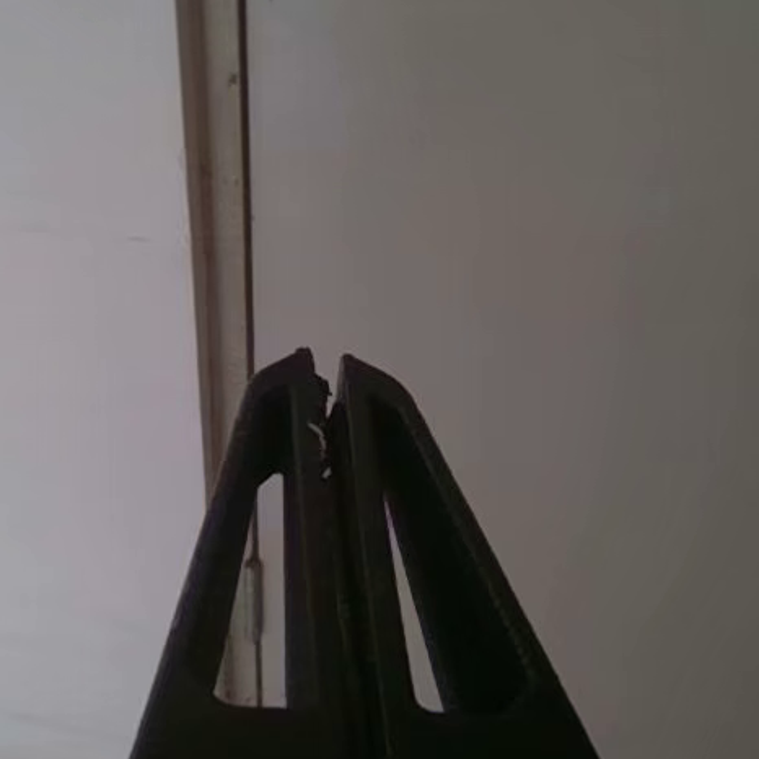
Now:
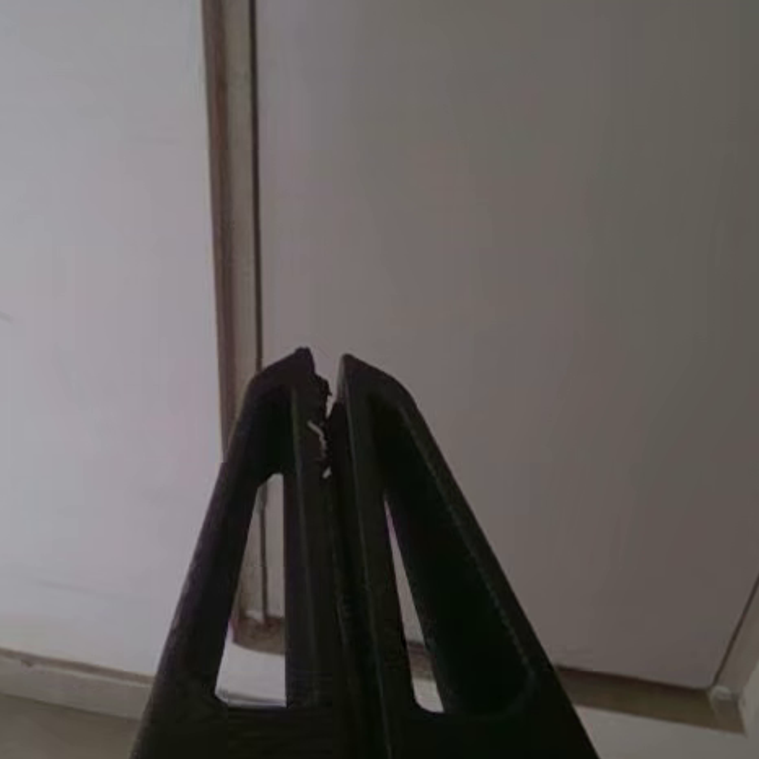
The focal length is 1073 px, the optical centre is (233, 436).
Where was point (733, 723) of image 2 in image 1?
out of view
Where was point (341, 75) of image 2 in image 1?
[352, 183]
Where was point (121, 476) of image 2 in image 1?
[96, 611]
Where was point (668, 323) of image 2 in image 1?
[739, 466]
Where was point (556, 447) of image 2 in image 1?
[599, 593]
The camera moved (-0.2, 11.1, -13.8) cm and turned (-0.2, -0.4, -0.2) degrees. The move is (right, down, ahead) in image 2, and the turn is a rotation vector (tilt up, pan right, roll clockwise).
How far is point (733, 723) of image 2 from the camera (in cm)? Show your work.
Match in image 1: out of view, so can't triangulate
Depth by eye ≈ 111.4 cm
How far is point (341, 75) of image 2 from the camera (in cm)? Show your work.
Match in image 1: (352, 183)
Lens distortion: small
With the camera's turn undone = (352, 183) rotated by (0.2, 0.4, 0.2) degrees = (361, 179)
Disparity in y = 179 - 75 = 104 px
Pixels from centre = 179 - 436 = -257 px
Depth = (focal length * move down - pixels from centre * move ahead) / disparity = (1073 * 11.1 - (-257) * (-13.8)) / 104 = (11910.3 - 3546.6) / 104 = 8363.7 / 104 = 80.4 cm
